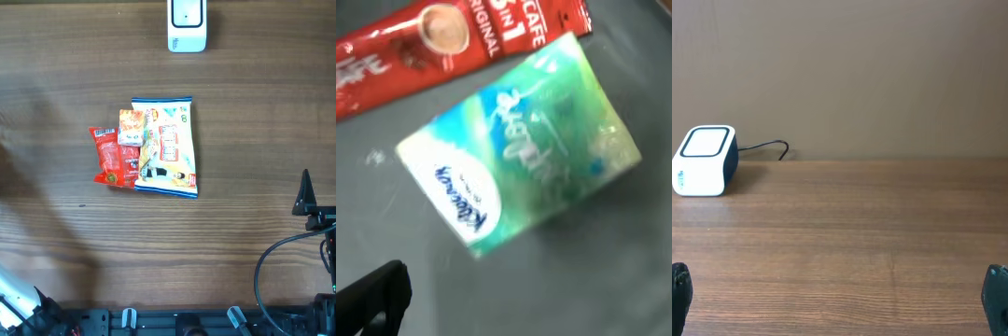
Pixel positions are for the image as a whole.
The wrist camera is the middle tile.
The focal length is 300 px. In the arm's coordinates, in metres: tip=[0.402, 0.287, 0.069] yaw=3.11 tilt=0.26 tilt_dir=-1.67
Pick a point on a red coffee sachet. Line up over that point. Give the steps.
Red coffee sachet: at (383, 56)
Going straight down, the gripper lands at: (538, 224)
Gap right in the picture ~ -0.057 m
Gap up in the picture ~ 0.069 m
Picture right, in the arm's axes = (cos(yaw), sin(yaw)) = (cos(3.11), sin(3.11)) = (-1.000, 0.032)
Picture up, in the arm's axes = (-sin(yaw), cos(yaw)) = (-0.032, -1.000)
Move = gap right * picture right + gap up * picture up = -0.057 * (-1.000, 0.032) + 0.069 * (-0.032, -1.000) = (0.055, -0.071) m
New position = tip + move = (0.402, 0.287) + (0.055, -0.071) = (0.457, 0.216) m
Length of the move = sqrt(0.055**2 + (-0.071)**2) = 0.090 m
Lined up already (within 0.02 m)? 0.090 >= 0.02, so no
